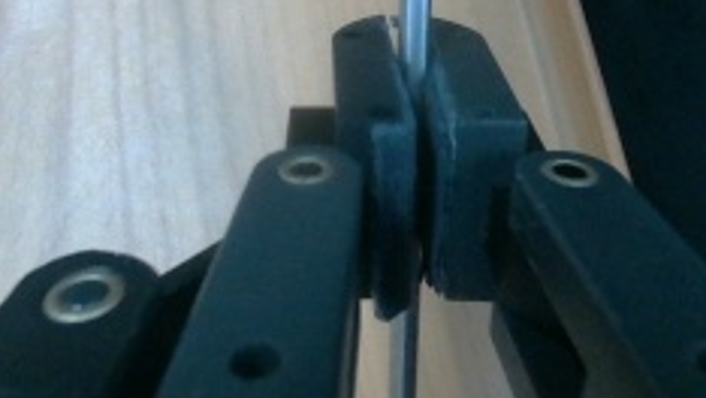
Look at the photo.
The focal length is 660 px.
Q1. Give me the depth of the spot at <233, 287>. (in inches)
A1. Approximately 2.4 inches.

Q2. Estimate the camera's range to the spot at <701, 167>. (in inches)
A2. Approximately 6.6 inches.

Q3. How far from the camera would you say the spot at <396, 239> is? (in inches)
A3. Approximately 3.3 inches.

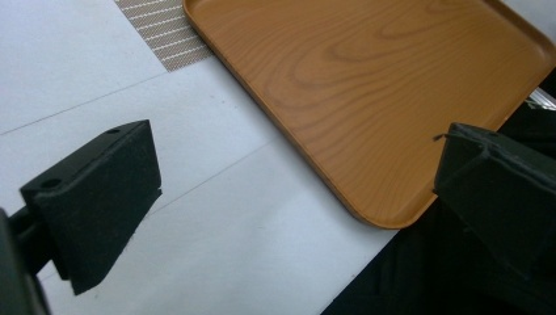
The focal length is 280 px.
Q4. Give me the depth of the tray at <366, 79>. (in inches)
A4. Approximately 10.1 inches.

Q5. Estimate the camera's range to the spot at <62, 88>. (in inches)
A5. Approximately 7.5 inches.

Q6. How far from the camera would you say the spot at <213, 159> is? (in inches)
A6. Approximately 7.6 inches.

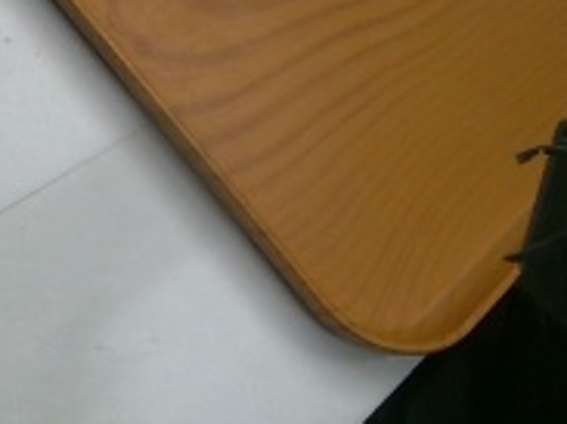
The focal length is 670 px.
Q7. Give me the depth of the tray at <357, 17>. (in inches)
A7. Approximately 10.1 inches.

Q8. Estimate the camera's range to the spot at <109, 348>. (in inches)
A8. Approximately 6.8 inches.

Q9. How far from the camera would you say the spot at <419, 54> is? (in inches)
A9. Approximately 10.3 inches.

